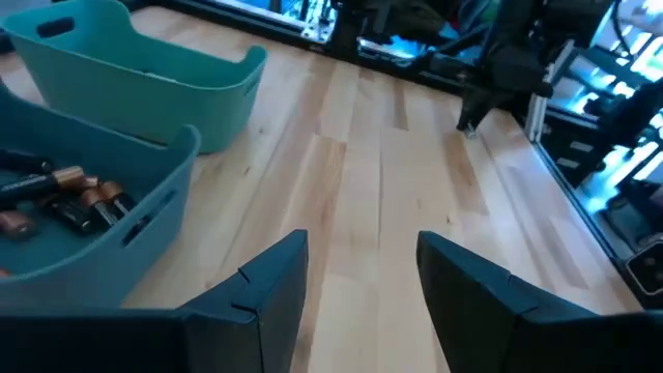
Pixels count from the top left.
[request] In the wrist camera image, what side-to-side and up-down translation aligns the tool tip with the teal plastic bin near <118, 78> (cm)?
[reply] 19 left / 5 up
[request] How far ahead of your fingertips is the teal plastic bin near <118, 78>, counting only the way the gripper faces (cm)? Leave out the unit.
[reply] 19
